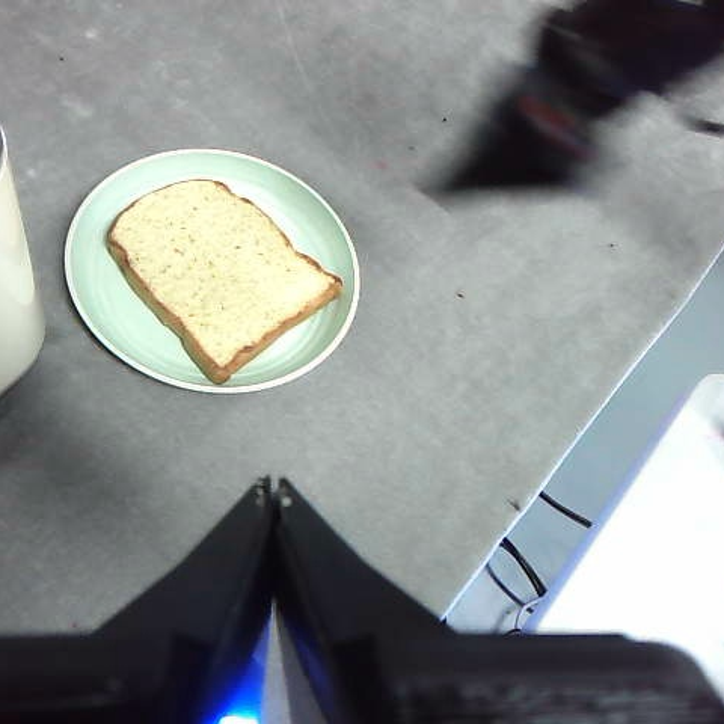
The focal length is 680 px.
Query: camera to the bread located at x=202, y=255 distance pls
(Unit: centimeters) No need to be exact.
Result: The bread located at x=202, y=255 lies at roughly 48 cm from the camera.
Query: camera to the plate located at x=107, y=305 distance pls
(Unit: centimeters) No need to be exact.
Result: The plate located at x=107, y=305 lies at roughly 46 cm from the camera.
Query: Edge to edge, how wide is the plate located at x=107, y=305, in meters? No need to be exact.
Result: The true width of the plate located at x=107, y=305 is 0.21 m.
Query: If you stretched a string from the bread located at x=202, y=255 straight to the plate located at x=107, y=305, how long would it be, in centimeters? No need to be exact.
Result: The real-world distance between the bread located at x=202, y=255 and the plate located at x=107, y=305 is approximately 7 cm.
